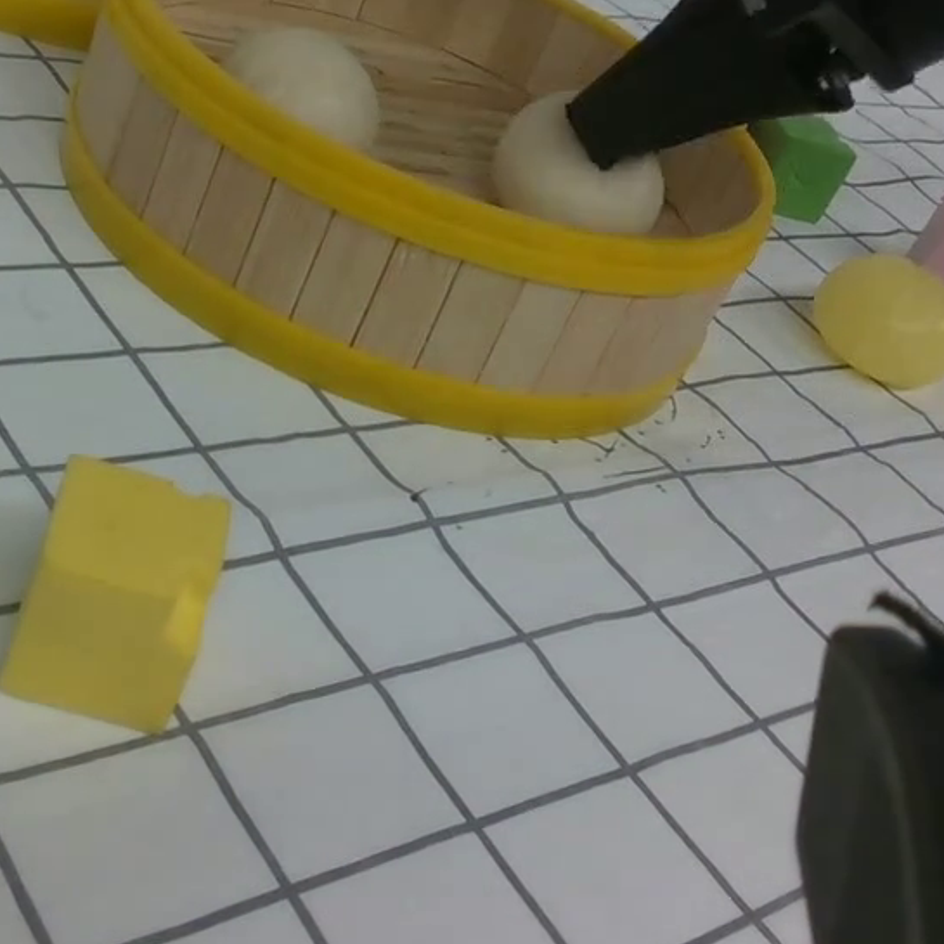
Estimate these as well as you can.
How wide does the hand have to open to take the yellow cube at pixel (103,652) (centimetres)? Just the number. 3.3
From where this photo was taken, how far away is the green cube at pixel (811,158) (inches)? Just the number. 25.1
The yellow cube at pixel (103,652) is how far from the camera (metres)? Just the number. 0.298
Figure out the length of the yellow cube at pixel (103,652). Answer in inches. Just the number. 1.9
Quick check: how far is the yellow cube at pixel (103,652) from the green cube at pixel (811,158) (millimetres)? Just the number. 438
